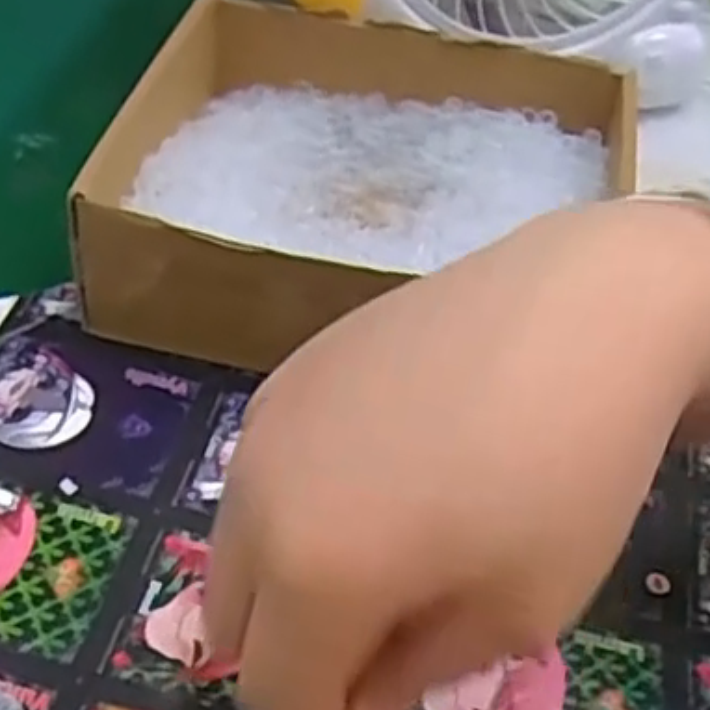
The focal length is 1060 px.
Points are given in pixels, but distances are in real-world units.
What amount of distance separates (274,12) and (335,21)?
1.16 inches

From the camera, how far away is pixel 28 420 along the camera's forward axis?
40.2 centimetres

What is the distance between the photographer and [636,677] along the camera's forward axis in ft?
1.147

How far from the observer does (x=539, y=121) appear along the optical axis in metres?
0.494

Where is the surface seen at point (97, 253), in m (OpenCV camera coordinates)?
(-0.098, -0.039, 0.401)

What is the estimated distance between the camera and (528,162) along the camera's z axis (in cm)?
47.7

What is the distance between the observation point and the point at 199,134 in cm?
48.4

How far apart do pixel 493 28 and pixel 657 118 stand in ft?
0.342

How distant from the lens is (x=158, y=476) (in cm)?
39.4

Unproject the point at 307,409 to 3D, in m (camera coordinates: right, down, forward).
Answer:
(-0.009, 0.010, 0.206)

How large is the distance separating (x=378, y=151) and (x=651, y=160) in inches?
5.95

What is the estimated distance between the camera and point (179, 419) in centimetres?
41.2

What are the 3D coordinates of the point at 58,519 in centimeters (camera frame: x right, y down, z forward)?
(-10.4, 5.7, 37.6)

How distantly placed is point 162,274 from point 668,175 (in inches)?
11.50

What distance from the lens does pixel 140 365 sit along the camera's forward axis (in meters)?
0.425

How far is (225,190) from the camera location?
45.5cm
